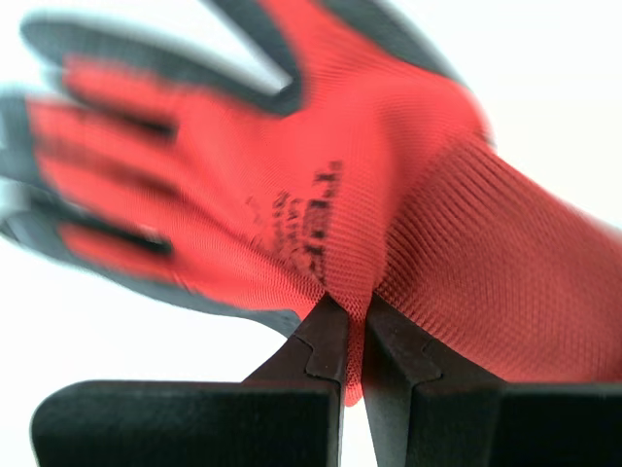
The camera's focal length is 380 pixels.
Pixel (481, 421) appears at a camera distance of 0.039 m.
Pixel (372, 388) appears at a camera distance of 0.081 m.
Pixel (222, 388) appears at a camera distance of 0.034 m.
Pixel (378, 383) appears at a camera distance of 0.076 m.
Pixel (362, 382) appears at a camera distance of 0.090 m.
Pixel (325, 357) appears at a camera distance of 0.065 m.
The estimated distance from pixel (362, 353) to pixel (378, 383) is 0.012 m.
